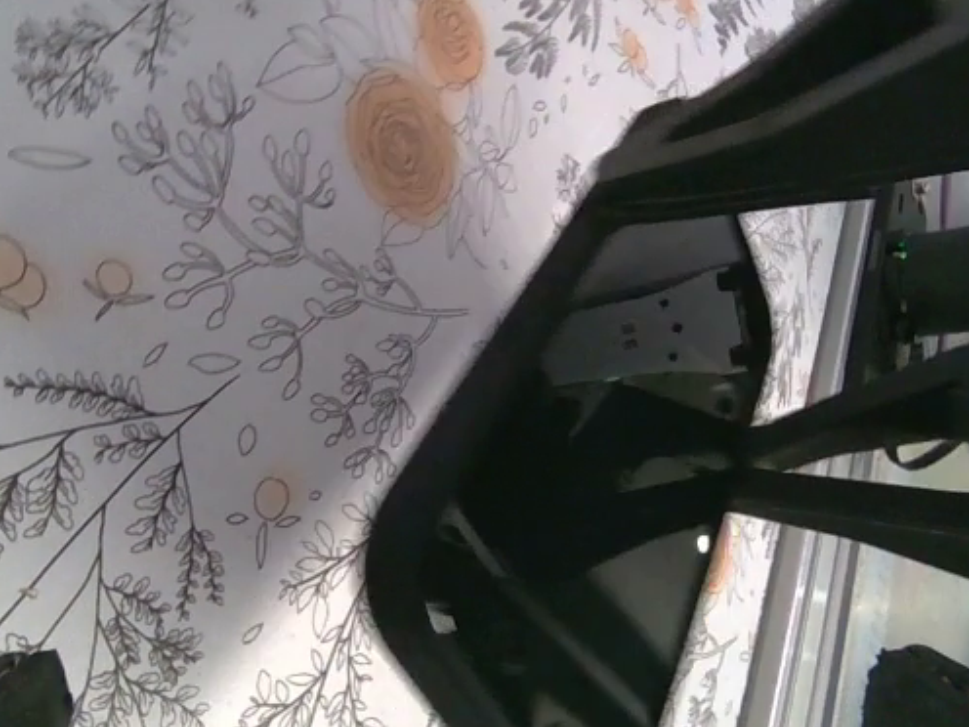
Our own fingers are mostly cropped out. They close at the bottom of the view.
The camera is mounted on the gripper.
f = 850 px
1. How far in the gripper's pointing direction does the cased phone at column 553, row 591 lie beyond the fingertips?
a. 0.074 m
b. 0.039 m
b.
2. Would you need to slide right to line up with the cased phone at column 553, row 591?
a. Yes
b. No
a.
